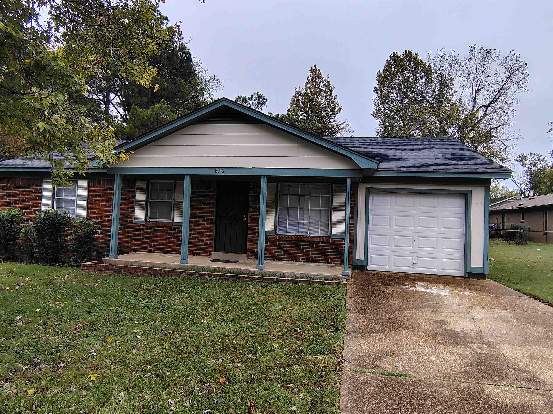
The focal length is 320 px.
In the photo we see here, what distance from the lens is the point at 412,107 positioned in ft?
87.6

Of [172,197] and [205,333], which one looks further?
[172,197]

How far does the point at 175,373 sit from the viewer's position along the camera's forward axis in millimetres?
3027

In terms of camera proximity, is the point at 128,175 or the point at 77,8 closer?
the point at 77,8

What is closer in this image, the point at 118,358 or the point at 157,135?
the point at 118,358

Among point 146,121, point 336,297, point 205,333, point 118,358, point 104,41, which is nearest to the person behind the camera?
point 118,358

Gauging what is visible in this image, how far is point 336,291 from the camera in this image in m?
6.02

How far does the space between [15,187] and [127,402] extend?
10465 millimetres

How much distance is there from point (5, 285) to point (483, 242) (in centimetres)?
1033

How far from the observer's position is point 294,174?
738cm

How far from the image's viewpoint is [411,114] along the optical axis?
25.6 metres

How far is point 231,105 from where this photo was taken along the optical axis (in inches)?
296

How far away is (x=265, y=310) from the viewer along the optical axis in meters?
4.95

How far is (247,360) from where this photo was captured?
3.29 m

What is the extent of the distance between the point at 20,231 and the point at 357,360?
9999mm

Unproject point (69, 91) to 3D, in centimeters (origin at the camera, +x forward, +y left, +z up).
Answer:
(543, 352, 197)

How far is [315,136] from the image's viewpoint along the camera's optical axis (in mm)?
7129

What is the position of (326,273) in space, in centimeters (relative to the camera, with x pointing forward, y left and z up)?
(698, -108, -146)

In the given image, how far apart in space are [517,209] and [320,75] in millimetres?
20583

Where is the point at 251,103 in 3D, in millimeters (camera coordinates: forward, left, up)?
(24016, 1898, 7789)

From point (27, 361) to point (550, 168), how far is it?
52040mm

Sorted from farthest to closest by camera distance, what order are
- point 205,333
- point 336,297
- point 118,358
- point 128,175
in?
point 128,175, point 336,297, point 205,333, point 118,358

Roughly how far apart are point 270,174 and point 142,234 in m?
4.39
